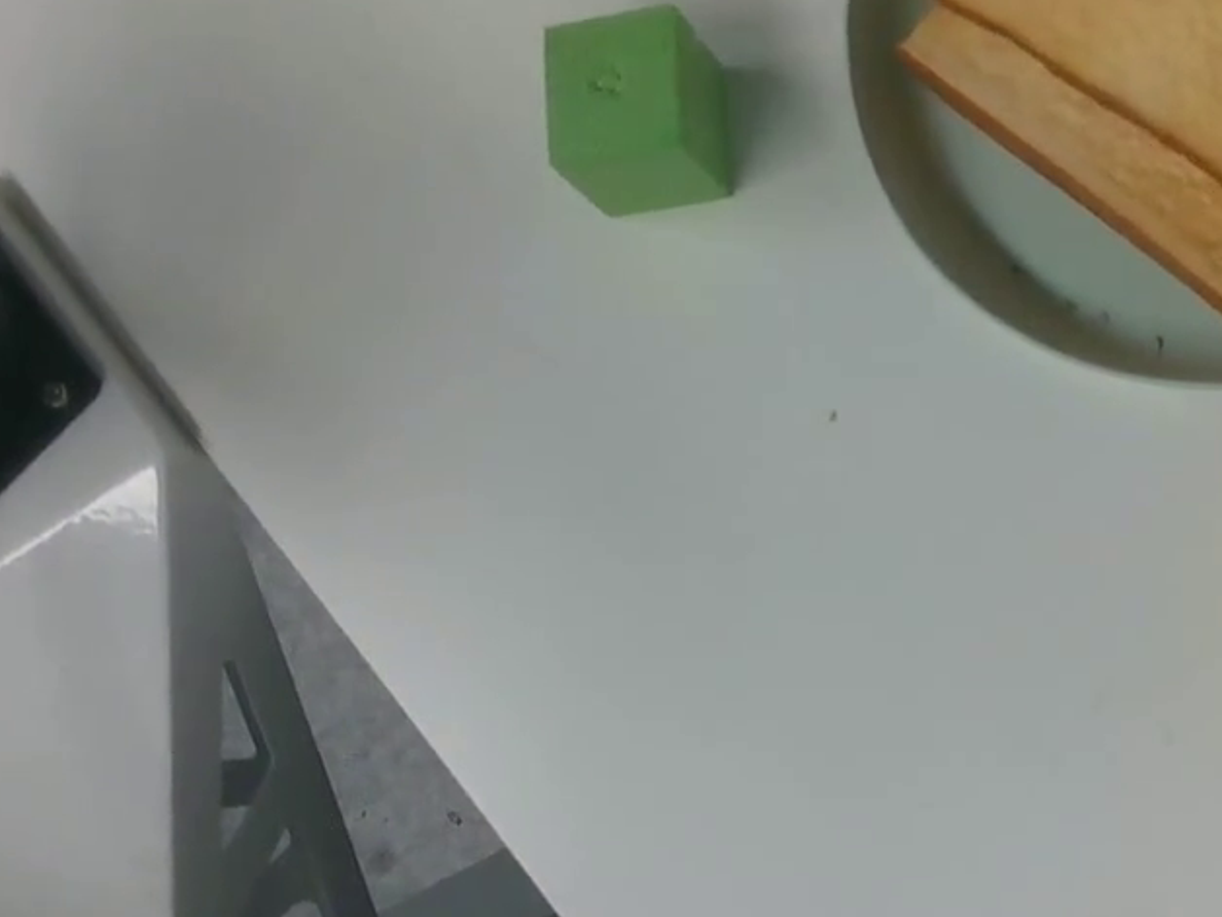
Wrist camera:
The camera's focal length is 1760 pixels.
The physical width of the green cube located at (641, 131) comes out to four centimetres.
